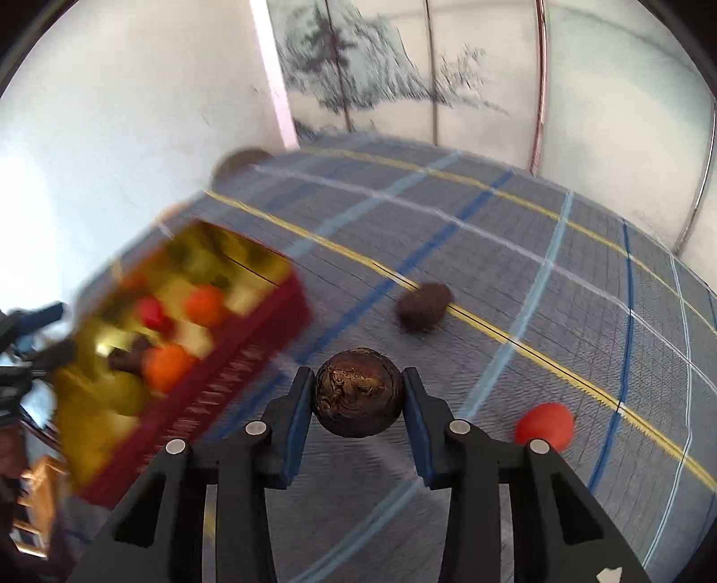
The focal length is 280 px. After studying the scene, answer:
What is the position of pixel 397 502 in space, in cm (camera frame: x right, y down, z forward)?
(2.1, 10.1, 11.6)

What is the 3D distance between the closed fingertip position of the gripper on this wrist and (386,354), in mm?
51

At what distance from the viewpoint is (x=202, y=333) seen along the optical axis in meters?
0.207

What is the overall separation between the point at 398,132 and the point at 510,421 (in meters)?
1.214

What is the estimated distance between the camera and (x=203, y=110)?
107.4 cm

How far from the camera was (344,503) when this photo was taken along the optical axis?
4.66 inches

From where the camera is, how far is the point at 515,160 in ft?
2.059

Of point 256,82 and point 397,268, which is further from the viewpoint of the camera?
point 256,82

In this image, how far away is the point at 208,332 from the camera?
0.677 ft

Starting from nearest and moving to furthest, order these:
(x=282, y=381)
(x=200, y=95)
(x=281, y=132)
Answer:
1. (x=282, y=381)
2. (x=200, y=95)
3. (x=281, y=132)

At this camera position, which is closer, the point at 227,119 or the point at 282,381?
the point at 282,381

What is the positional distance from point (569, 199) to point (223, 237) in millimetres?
453

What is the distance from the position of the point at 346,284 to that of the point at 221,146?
162.1cm

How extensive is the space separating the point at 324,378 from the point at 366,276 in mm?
134

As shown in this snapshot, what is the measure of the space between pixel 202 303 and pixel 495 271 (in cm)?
24.2

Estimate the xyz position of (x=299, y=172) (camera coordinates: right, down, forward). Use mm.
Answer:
(-95, -221, 410)

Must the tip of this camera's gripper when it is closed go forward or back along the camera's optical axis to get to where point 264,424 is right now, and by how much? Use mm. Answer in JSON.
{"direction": "back", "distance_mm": 53}

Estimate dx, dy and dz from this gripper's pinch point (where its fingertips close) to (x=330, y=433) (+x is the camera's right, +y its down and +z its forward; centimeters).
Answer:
(-1.6, 3.6, 1.7)

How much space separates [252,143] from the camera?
1.404 metres

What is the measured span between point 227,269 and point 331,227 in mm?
117

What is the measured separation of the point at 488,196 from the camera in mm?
301

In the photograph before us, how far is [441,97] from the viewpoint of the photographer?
0.754 m

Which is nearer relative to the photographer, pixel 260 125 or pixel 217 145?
pixel 217 145

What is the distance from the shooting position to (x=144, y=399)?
159 millimetres

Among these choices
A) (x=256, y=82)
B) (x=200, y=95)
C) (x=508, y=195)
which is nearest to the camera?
(x=508, y=195)

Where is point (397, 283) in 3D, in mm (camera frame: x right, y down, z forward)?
(32, -19, 218)

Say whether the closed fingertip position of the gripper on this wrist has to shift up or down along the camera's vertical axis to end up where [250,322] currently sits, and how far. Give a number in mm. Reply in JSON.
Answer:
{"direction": "up", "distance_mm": 28}
